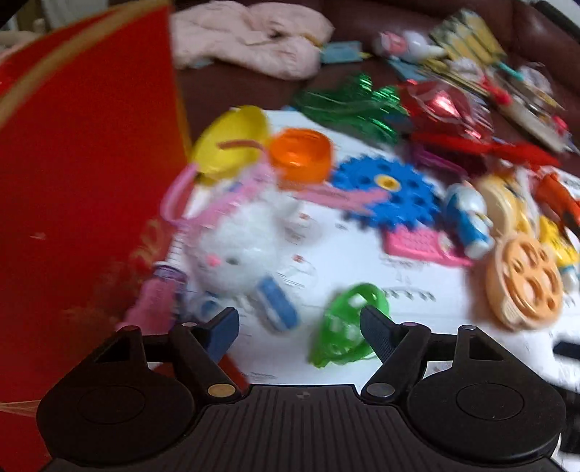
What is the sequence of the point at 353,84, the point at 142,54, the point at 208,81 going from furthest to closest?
the point at 208,81 > the point at 353,84 > the point at 142,54

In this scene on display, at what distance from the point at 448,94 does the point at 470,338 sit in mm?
302

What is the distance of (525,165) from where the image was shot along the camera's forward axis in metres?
0.22

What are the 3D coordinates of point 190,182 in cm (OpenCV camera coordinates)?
(-11.6, -6.9, 26.3)

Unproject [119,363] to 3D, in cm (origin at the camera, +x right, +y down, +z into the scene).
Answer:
(-5.4, 3.4, 6.1)

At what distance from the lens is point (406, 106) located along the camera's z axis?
0.909 ft

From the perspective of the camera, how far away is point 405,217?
251 mm

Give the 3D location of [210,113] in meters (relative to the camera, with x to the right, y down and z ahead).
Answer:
(-0.156, -0.231, 0.408)

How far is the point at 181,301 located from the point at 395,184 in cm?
24.3

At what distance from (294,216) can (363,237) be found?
0.07m

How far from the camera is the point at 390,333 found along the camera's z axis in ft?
0.34

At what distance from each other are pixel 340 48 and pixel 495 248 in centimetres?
70.6

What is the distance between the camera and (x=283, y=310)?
193mm

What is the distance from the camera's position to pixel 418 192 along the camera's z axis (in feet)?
0.89

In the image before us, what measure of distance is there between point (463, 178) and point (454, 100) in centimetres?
9.7

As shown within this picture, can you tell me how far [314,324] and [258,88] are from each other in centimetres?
48.0

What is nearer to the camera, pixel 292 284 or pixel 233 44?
pixel 292 284

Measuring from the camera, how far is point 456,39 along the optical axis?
560mm

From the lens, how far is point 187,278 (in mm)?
227

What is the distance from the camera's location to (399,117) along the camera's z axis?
29.0cm

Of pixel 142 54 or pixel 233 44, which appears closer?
pixel 142 54

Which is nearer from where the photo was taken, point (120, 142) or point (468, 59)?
point (120, 142)

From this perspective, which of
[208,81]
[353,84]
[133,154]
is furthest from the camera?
[208,81]
